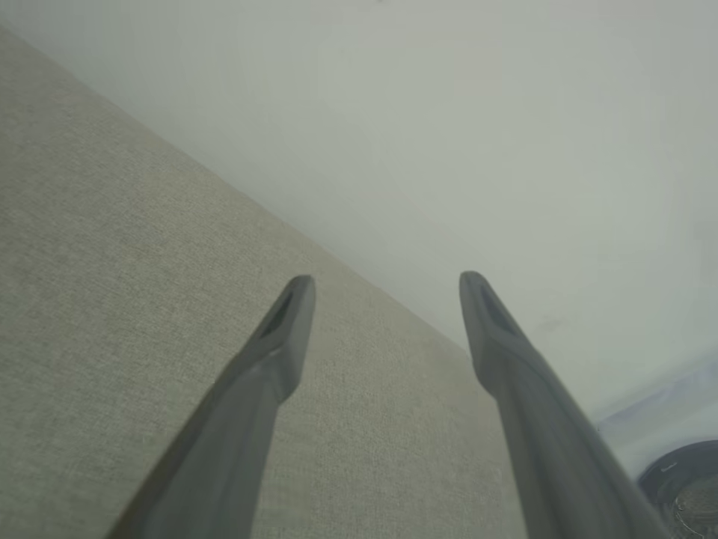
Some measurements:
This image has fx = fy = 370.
Give me the depth of the point at 680,437.
98.7 cm
Distance from camera to the point at 66,445: does it exceed 9 cm?
yep
What's the distance from my viewpoint to the point at 256,226?
39.1 cm
Of the point at 588,334 and the point at 659,136, which is a longer way from the camera?
the point at 588,334
Based on this photo, what's the distance between the point at 680,437 and the point at 588,334?
56.3 cm
How far is the point at 413,182 from me, looking through this camera?
60.1 cm
the depth at the point at 397,134?
55.6 cm
Estimate how far the point at 397,134 lies from the point at 66,445 in the physical scene.
51.6 cm
